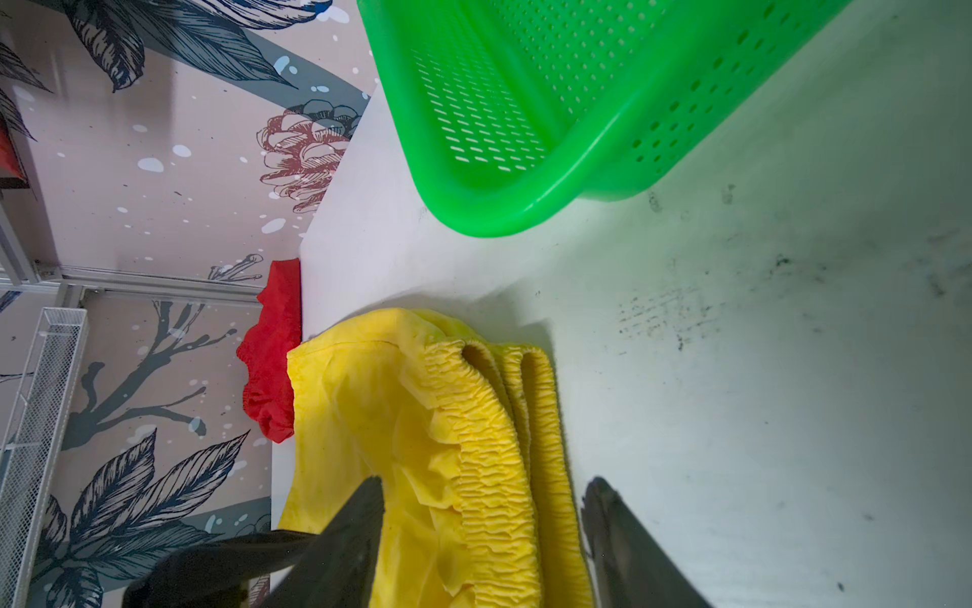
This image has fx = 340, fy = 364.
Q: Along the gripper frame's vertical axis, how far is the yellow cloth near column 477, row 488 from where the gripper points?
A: 9.0 centimeters down.
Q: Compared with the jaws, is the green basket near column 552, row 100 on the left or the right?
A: Right.
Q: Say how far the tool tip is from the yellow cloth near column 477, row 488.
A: ~11.2 centimeters.
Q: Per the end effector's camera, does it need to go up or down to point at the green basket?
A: Up.
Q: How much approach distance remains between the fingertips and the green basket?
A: ~18.6 centimeters.
